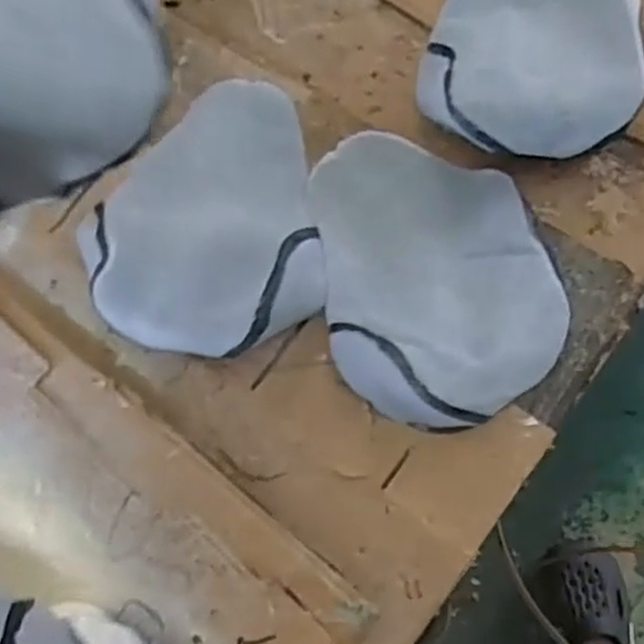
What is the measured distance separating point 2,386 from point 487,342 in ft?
1.390

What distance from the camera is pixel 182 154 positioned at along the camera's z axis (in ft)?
2.474

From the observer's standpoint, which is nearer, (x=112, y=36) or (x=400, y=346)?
(x=112, y=36)

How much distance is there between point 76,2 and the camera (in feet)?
1.288

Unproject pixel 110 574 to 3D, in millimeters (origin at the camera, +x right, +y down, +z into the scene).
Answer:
(-175, 213, 646)

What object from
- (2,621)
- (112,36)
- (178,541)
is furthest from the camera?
(178,541)

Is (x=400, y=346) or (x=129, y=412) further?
(x=129, y=412)

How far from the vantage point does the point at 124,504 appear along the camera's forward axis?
65.4 centimetres

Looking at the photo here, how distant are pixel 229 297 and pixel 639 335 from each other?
3.029ft

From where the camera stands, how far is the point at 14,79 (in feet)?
1.199

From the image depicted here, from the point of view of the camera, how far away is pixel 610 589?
46.40 inches

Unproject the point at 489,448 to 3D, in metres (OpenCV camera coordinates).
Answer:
(0.140, 0.106, 0.611)

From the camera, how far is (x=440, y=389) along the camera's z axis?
1.876 ft

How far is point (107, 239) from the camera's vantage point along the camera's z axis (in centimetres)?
69.9

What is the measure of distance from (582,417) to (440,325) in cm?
79.5

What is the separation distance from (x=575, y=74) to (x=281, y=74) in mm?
282

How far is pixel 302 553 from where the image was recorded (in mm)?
603

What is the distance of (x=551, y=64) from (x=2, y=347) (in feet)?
1.780

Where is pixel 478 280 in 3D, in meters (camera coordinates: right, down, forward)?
(0.131, -0.034, 0.619)

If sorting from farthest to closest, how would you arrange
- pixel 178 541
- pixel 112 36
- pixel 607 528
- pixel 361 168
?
pixel 607 528 > pixel 361 168 > pixel 178 541 > pixel 112 36

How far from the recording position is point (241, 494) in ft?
2.072

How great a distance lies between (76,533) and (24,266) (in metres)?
0.249

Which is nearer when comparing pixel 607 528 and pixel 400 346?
pixel 400 346
